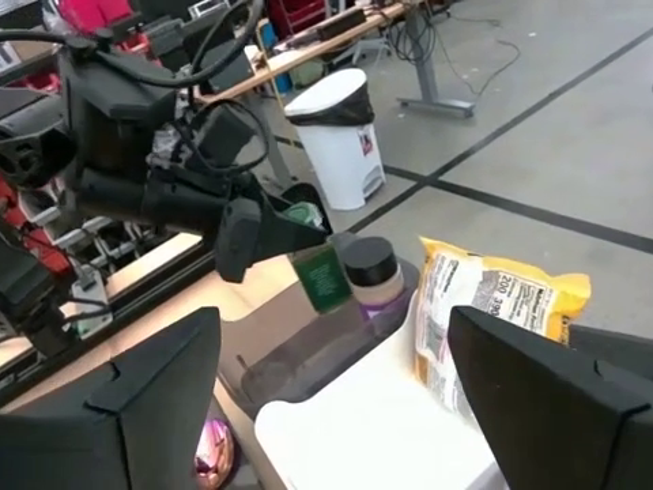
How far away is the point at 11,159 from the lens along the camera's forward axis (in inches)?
12.06

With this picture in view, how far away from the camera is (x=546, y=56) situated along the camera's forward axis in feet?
10.54

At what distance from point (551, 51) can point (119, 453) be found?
3.85m

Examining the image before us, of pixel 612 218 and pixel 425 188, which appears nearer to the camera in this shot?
pixel 612 218

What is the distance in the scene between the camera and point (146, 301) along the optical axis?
2.075 ft

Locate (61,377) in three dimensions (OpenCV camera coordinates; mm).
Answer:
(-363, 182, 570)

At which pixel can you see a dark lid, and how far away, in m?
(372, 268), 0.373 m

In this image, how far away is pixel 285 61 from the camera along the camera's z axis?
2228mm

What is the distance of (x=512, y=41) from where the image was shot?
3657 mm

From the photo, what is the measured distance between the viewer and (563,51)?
3175 millimetres

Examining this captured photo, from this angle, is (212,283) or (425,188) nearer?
(212,283)

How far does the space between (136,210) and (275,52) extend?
2.27 m

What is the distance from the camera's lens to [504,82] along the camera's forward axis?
3110mm

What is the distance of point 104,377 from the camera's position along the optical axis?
66 mm

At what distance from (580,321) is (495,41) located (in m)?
3.12

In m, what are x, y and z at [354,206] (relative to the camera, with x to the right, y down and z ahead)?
(0.145, -0.210, 2.416)

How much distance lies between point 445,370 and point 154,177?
0.27 m
